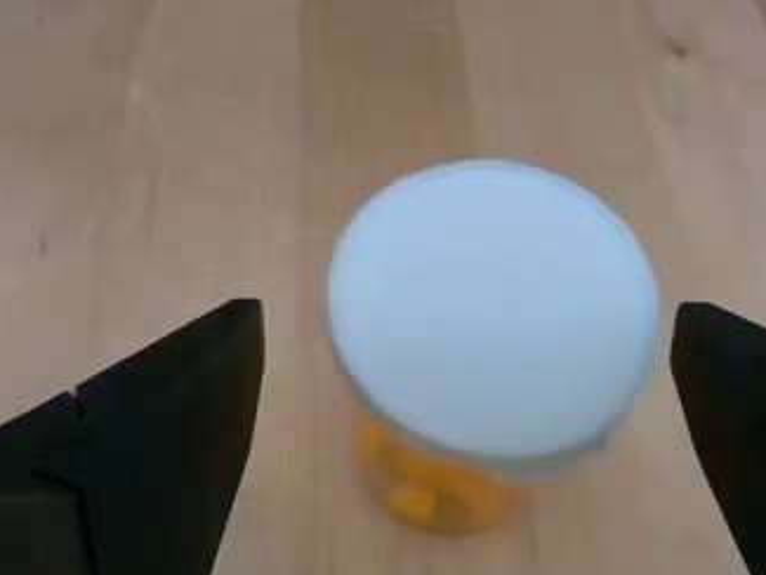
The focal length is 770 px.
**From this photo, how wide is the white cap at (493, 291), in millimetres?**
about 44 mm

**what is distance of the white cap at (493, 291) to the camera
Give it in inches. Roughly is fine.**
about 4 in

